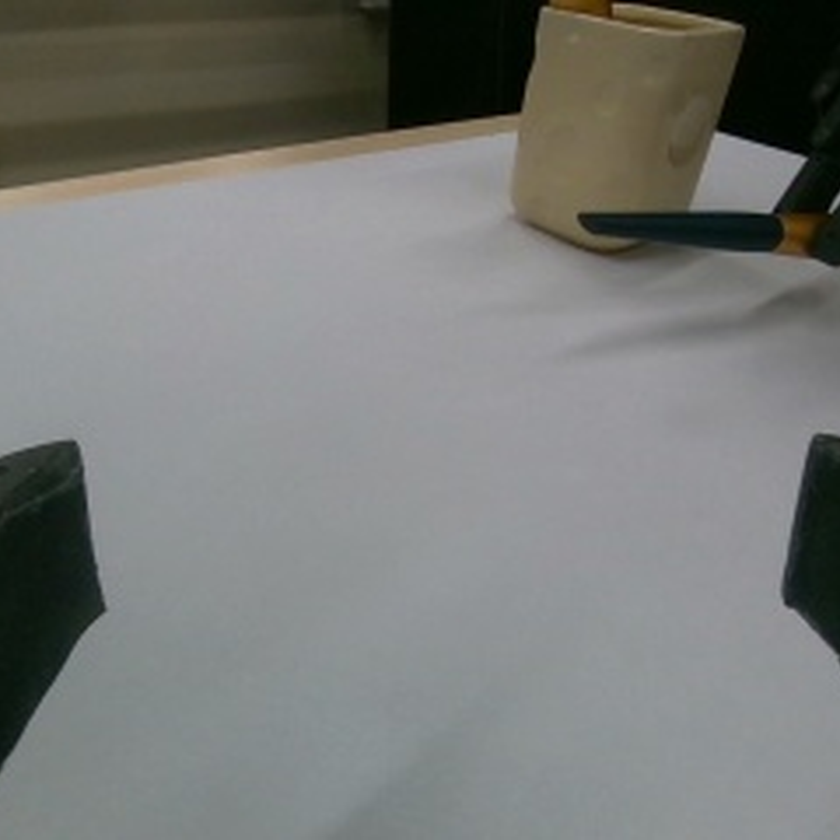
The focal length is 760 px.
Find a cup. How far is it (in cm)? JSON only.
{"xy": [635, 68], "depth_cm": 34.8}
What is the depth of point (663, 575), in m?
0.22
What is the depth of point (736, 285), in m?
0.39
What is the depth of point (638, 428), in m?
0.28
